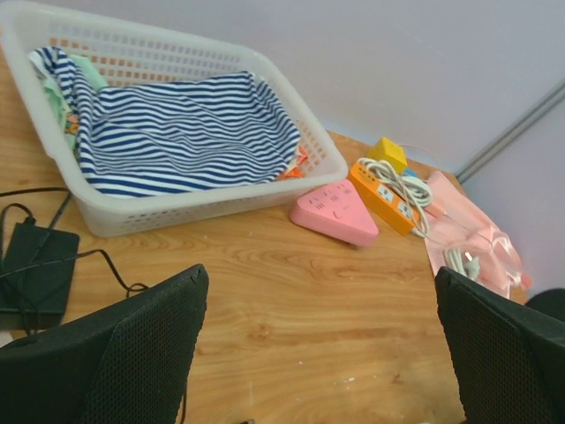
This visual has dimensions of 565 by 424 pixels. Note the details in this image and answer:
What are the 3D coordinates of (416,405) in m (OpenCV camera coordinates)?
(0.171, 0.246, 0.467)

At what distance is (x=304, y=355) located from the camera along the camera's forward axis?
434 millimetres

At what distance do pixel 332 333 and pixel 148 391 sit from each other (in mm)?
399

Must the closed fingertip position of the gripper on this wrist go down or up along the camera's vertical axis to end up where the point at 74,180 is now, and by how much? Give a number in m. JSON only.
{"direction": "up", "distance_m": 0.044}

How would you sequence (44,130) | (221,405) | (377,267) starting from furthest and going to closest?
(377,267) → (221,405) → (44,130)

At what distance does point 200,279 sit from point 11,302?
0.657ft

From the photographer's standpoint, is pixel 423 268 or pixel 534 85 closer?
pixel 423 268

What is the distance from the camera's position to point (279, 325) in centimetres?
44.3

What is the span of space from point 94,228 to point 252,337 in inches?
7.66

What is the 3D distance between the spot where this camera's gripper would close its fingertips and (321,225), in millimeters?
411

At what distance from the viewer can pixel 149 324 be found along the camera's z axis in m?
0.10

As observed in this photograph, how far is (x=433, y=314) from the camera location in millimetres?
597

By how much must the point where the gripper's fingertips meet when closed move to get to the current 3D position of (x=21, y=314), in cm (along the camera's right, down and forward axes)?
(-18.9, 4.9, 12.4)

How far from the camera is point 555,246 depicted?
32.21 inches

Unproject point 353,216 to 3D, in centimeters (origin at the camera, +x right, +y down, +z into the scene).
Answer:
(11.0, 0.8, 57.5)

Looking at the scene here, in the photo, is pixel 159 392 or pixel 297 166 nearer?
pixel 159 392

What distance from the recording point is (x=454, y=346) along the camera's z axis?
0.12m

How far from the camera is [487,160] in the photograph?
986mm

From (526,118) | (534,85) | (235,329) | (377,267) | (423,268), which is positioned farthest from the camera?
(526,118)

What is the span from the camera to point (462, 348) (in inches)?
4.24

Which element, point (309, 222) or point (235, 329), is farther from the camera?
point (309, 222)

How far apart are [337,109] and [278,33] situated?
0.21 meters

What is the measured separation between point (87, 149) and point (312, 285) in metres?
0.30

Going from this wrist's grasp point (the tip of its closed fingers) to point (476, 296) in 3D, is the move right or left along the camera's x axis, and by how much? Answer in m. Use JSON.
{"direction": "right", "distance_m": 0.039}

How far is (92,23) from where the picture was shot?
17.36 inches

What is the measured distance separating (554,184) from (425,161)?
308 mm

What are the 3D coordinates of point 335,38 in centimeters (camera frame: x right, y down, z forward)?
(9.2, -29.8, 65.1)
